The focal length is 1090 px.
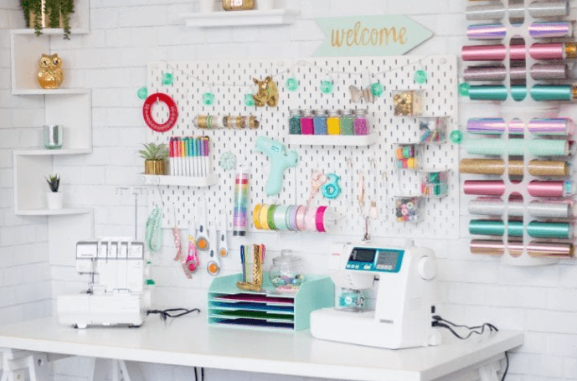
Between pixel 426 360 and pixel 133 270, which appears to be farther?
pixel 133 270

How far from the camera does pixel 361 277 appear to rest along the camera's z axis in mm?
3875

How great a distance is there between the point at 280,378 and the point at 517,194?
1287mm

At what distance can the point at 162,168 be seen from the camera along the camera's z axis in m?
4.54

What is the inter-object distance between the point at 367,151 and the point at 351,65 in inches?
13.2

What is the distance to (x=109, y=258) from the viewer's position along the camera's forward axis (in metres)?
4.19

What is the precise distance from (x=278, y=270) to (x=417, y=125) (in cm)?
78

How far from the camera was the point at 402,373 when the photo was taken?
11.0 feet

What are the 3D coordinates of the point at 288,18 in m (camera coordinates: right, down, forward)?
(0.00, -0.68, 4.31)

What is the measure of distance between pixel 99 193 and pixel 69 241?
26cm

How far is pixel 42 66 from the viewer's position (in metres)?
4.71

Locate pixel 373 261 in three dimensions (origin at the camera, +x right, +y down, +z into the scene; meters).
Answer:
(0.30, 0.25, 3.82)

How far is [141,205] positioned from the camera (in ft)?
15.4

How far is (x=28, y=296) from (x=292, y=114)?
1.48 metres

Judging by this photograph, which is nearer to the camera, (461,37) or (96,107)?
(461,37)

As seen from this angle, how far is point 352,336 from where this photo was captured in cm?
377

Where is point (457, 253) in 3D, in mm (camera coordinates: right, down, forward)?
(634, 235, 4102)

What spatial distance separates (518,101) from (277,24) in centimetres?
105

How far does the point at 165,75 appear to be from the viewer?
4.57m

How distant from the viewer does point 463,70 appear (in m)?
3.95
